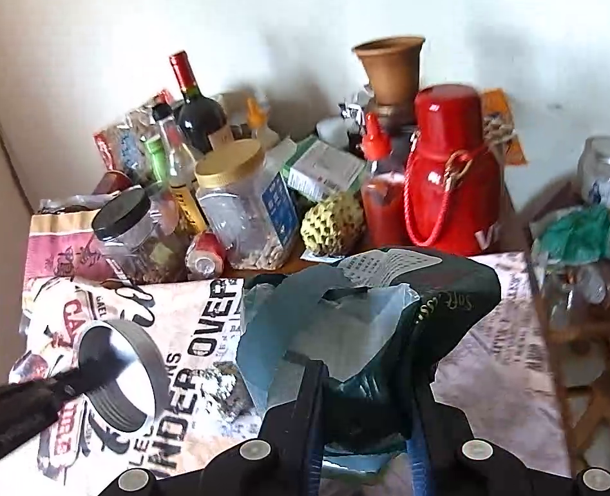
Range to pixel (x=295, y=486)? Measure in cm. 6.7
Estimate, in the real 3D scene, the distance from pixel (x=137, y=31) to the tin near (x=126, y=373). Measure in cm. 69.0
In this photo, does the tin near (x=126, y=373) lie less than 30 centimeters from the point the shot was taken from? yes
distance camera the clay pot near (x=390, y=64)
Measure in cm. 39.8
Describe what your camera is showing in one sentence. Black gripper fingers are at a dark green plastic bag on a table with a printed cover, with jars, bottles, a red flask and a plant pot crowded along the back by a pale wall.
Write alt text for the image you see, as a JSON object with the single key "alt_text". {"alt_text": "A robot gripper at an open plastic bag on a cluttered table, with jars, bottles and a flask behind it"}
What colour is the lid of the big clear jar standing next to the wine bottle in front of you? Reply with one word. Gold
